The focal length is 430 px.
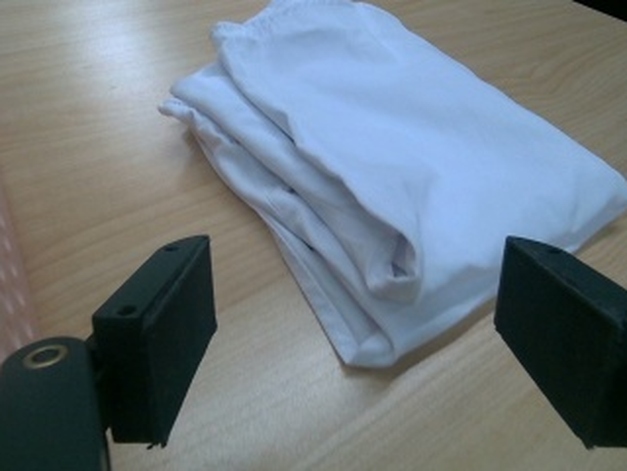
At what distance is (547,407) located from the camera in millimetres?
158

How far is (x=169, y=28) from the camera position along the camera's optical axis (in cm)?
35.6

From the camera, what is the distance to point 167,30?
35.4 cm

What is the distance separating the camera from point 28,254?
19.5 centimetres

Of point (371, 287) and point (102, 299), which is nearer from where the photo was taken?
point (371, 287)

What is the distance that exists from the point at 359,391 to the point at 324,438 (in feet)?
0.071

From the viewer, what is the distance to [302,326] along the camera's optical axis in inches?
6.95

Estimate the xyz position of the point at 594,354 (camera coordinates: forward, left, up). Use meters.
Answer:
(0.068, -0.046, -0.019)

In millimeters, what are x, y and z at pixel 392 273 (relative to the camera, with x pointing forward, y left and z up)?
(155, -29, -14)

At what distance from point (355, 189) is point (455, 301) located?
0.059 metres

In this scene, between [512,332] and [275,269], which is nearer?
[512,332]

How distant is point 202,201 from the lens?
0.223 m

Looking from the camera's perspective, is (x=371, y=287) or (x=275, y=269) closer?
(x=371, y=287)

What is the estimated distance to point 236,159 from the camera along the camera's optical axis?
0.215 meters

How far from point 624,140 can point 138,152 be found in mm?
311

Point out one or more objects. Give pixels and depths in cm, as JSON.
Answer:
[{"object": "cloth", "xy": [394, 167], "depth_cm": 19.1}]

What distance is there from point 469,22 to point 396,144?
10.08 inches

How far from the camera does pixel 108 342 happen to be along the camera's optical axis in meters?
0.067
